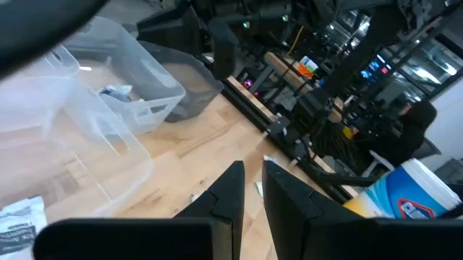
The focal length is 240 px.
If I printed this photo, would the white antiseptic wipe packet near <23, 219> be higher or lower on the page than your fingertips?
lower
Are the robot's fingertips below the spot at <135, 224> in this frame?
no
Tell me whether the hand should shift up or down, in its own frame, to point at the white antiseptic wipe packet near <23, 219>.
down
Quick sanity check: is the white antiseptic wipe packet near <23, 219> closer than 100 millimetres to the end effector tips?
no
